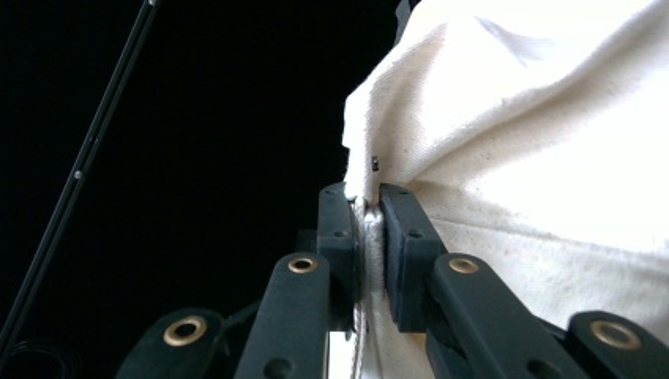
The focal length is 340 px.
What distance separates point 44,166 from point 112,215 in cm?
19.9

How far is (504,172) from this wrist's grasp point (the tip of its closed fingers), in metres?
0.087

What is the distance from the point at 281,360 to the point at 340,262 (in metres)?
0.032

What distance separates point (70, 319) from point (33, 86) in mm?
637

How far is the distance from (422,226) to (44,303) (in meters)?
1.204

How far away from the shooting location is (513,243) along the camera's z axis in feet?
0.531

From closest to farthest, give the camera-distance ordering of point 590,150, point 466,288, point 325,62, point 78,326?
point 466,288, point 590,150, point 78,326, point 325,62

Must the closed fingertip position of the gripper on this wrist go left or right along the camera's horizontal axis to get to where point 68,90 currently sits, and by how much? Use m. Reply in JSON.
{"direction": "left", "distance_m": 0.685}

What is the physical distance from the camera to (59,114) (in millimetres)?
866

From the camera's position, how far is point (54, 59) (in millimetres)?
843

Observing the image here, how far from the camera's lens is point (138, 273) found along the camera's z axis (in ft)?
3.400

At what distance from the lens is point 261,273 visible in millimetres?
1244

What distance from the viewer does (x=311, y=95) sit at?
4.020 feet

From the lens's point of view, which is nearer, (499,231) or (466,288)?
(466,288)

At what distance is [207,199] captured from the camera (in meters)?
1.101

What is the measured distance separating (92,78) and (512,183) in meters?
1.058

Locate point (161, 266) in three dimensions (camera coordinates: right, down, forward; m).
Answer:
(-0.538, 0.241, 1.068)

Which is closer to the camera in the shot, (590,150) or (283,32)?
(590,150)

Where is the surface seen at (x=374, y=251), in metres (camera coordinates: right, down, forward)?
(0.011, 0.017, 0.091)

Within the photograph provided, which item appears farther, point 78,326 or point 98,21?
point 78,326

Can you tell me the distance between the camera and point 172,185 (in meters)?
1.039

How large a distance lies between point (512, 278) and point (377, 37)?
1.326m

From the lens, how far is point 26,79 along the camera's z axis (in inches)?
32.41

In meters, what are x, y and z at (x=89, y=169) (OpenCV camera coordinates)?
(-0.659, -0.052, 0.916)

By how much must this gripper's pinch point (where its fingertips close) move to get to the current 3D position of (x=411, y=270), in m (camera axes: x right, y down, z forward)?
(0.009, 0.012, -0.034)

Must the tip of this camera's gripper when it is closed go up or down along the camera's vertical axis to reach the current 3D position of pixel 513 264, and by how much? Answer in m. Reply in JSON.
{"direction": "down", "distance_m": 0.029}

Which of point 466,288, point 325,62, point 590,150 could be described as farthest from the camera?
point 325,62
